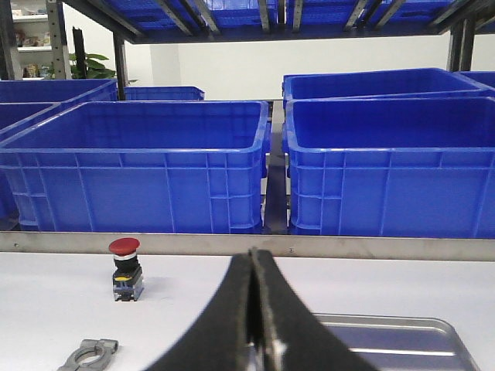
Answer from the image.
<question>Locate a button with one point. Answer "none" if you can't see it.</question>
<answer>column 126, row 267</answer>
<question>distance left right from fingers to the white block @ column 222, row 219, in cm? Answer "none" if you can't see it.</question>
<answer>none</answer>
